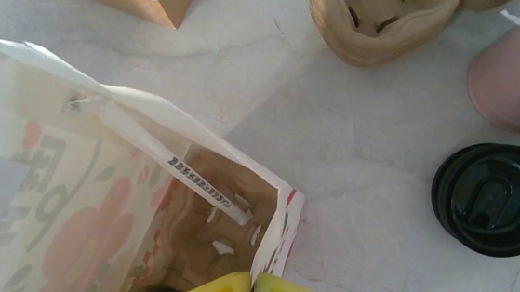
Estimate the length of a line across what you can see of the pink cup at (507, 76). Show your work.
Actual size ≈ 8.5 cm
Endpoints: (507, 33), (507, 129)
Apparent size = 129 − 33 = 96 px
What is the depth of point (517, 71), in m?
0.274
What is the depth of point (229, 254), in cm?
33.2
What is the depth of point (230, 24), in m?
0.385
